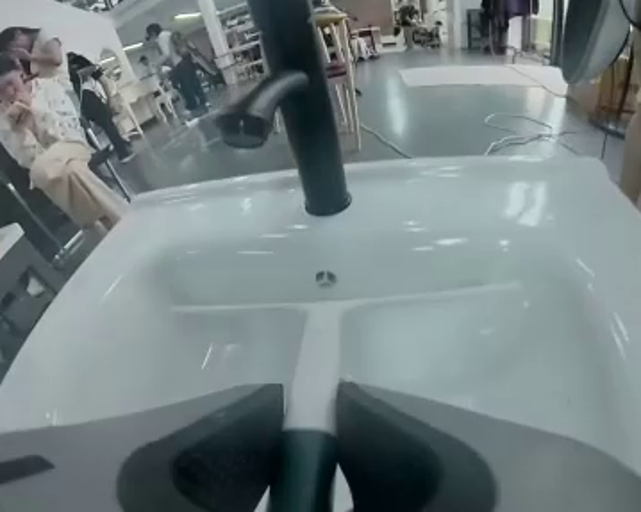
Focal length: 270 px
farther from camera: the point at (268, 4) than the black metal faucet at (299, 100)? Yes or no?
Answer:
no
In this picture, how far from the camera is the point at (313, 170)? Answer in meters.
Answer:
roughly 0.224 meters
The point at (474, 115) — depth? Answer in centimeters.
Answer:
roughly 155.9 centimeters
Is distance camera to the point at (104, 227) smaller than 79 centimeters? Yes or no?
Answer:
no
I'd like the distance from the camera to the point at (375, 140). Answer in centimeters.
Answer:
roughly 148.3 centimeters
